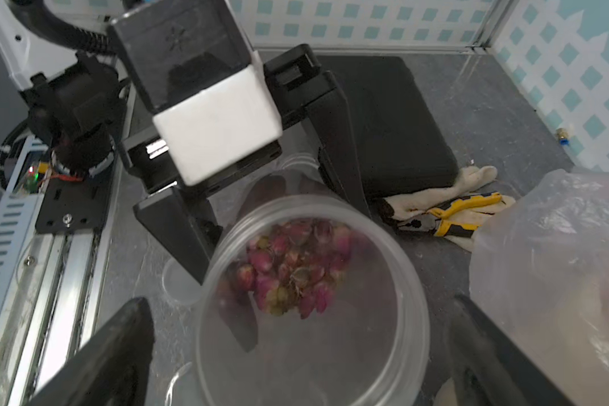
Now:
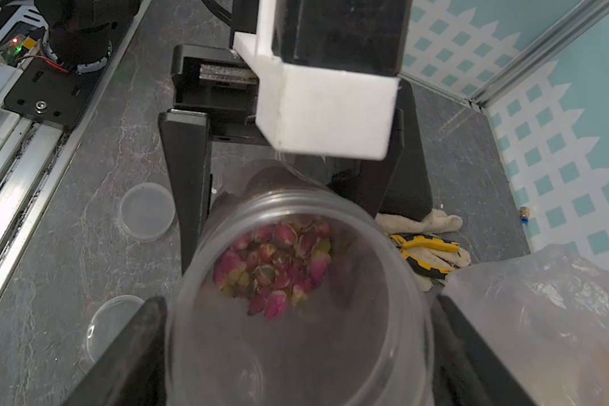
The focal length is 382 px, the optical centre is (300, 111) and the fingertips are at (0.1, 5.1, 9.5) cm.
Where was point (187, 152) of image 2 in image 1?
[170, 222]
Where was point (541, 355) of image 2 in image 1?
[558, 289]
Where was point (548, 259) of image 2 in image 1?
[549, 189]
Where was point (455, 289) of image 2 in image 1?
[481, 245]
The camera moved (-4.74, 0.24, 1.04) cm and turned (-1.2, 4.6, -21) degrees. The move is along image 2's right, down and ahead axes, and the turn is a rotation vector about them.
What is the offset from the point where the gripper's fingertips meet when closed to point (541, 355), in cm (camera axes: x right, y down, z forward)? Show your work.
Same point in image 1: (558, 289)
Lens distortion: small
Without the rotation = (558, 289) rotated by (1.2, -4.6, 21) degrees = (440, 343)
Disparity in x = 440 - 541 = -101 px
Pixels from centre = 440 - 300 = 140 px
Depth = (focal length * move right - pixels from centre * move ahead) / disparity = (382 * (-4.74) - 140 * 1.04) / (-101) = (-1810.68 - 145.6) / (-101) = -1956.28 / (-101) = 19.4 cm
Right of the camera: about 12.3 cm
Down from the camera: about 11.6 cm
From the fingertips = (right, down, depth) - fingertips = (12.3, 11.6, 19.4) - (0.1, 5.1, 9.5) = (12.2, 6.5, 9.9) cm
Between the fingers? no
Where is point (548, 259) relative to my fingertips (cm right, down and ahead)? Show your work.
Same point in image 1: (549, 189)
Lens distortion: small
Without the rotation = (549, 189) rotated by (1.2, -4.6, 21) degrees = (467, 252)
Disparity in x = 467 - 548 = -81 px
Pixels from centre = 467 - 300 = 167 px
Depth = (focal length * move right - pixels from centre * move ahead) / disparity = (382 * (-4.74) - 167 * 1.04) / (-81) = (-1810.68 - 173.68) / (-81) = -1984.36 / (-81) = 24.5 cm
Right of the camera: about 16.0 cm
Down from the camera: about 8.9 cm
From the fingertips = (right, down, depth) - fingertips = (16.0, 8.9, 24.5) - (0.1, 5.1, 9.5) = (15.9, 3.8, 15.0) cm
Between the fingers? no
